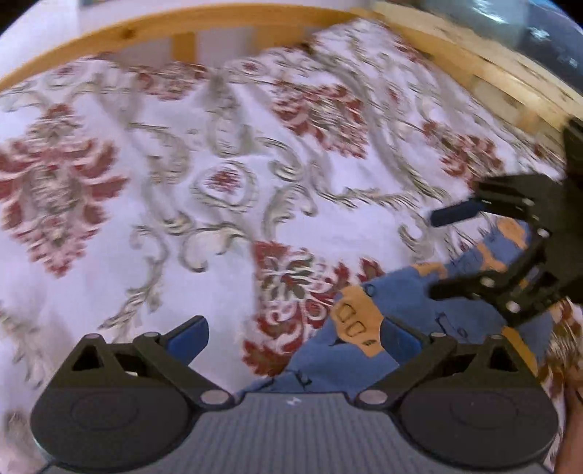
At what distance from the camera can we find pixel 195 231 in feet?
0.759

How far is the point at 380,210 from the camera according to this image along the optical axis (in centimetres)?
29.0

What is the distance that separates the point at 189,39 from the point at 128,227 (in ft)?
1.349

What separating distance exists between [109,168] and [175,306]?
0.515ft

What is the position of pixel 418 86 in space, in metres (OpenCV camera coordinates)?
(0.234, -0.319, 0.405)

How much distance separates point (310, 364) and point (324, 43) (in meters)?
0.582

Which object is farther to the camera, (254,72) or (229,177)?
(254,72)

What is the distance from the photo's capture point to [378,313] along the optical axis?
20.1 centimetres

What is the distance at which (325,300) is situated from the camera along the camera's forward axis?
0.224 meters

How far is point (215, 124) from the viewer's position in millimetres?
312

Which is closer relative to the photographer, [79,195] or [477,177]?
[79,195]

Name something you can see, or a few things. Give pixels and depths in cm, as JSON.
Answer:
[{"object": "white bedspread", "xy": [181, 181], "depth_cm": 26.2}, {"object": "blue pants", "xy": [409, 310], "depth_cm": 20.3}]

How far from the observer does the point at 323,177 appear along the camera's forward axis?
0.310 metres

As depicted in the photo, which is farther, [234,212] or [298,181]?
[298,181]

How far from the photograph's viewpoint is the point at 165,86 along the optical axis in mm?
318

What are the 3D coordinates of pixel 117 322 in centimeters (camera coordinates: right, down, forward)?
(-13.4, 5.2, 17.0)

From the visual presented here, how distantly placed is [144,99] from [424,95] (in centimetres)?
47.4

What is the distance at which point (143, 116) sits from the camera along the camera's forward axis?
0.288 m
